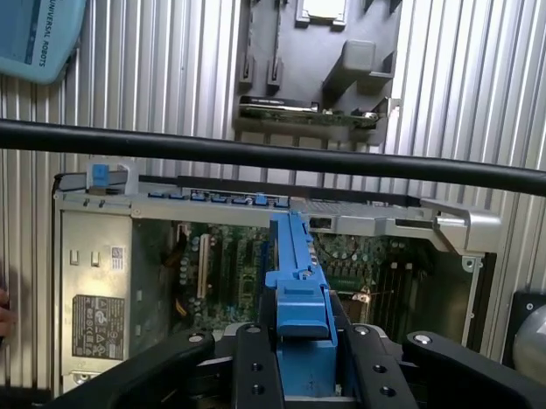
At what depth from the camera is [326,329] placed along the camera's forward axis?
108mm

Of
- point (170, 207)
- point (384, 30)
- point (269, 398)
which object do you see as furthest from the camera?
point (384, 30)

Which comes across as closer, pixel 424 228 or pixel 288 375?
pixel 288 375

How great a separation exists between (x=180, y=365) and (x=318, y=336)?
42 mm

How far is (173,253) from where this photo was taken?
0.413m

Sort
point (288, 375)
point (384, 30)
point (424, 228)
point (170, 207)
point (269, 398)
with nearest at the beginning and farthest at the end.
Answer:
1. point (269, 398)
2. point (288, 375)
3. point (170, 207)
4. point (424, 228)
5. point (384, 30)

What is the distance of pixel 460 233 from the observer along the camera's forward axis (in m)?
0.320

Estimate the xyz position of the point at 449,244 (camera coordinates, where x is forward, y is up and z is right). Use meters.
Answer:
(0.325, -0.038, 0.168)

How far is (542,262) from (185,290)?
20.36 inches

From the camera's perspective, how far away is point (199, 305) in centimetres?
47.7

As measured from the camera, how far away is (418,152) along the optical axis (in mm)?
480

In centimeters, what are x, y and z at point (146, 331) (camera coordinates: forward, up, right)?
(37.8, -14.1, -14.0)

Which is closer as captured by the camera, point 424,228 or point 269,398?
point 269,398

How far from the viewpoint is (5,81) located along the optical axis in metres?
0.460

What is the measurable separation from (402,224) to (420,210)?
0.169 ft

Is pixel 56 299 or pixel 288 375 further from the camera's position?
pixel 56 299

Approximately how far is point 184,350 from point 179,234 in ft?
1.169

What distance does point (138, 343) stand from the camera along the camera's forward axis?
356 millimetres

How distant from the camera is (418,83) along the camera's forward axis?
46.8 cm

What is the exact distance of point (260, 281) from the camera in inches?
18.79

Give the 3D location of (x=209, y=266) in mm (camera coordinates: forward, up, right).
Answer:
(468, -85, -86)

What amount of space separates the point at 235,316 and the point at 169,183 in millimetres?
208

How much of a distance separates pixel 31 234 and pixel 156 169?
20.6cm
